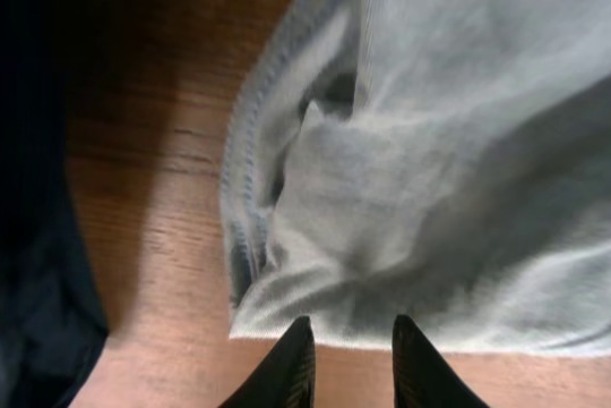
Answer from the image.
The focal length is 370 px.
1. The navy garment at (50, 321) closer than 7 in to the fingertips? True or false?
true
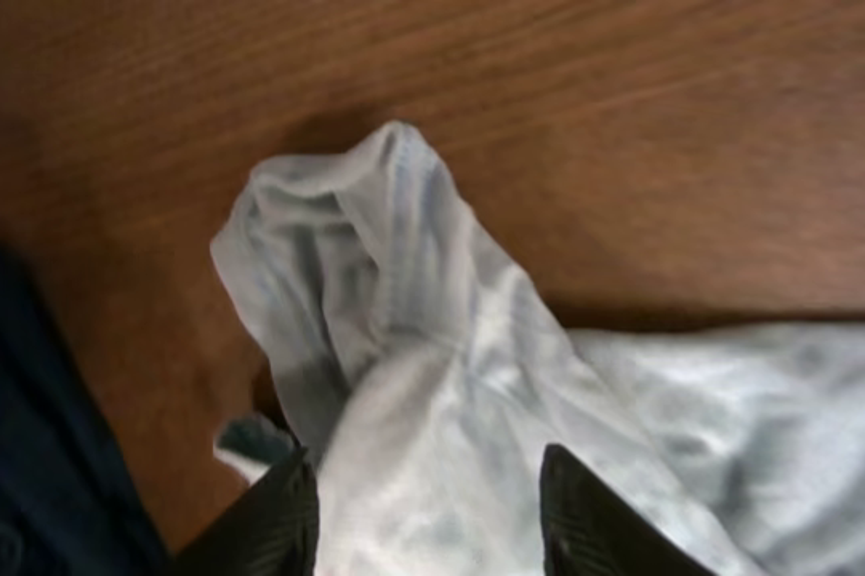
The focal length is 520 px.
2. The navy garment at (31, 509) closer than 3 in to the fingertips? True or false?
false
